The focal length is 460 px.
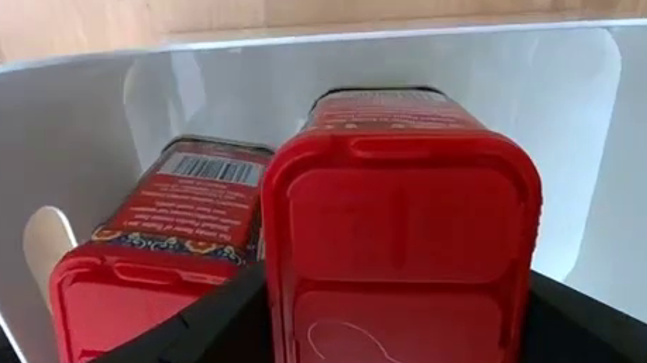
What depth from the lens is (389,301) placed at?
0.078m

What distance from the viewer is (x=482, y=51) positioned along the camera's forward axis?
0.532ft

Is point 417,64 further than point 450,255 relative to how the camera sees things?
Yes

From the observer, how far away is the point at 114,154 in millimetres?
163

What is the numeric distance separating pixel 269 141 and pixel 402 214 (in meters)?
0.109

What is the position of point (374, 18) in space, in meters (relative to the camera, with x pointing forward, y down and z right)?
(0.157, -0.055, 0.018)

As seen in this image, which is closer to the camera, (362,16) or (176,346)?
(176,346)

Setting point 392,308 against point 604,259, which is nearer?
point 392,308

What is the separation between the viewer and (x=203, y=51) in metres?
0.162

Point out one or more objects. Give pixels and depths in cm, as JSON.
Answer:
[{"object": "red spice tin", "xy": [399, 263], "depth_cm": 7.6}]

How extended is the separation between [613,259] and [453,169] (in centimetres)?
15.2

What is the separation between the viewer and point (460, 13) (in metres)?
0.156

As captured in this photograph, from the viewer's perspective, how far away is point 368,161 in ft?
0.234

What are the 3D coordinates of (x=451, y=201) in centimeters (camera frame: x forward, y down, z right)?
(7.2, 0.3, 2.1)

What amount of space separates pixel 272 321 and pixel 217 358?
0.023 m

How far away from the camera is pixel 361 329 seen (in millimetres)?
80

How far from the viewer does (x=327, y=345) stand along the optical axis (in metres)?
0.082

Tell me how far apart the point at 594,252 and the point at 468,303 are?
14.6 cm
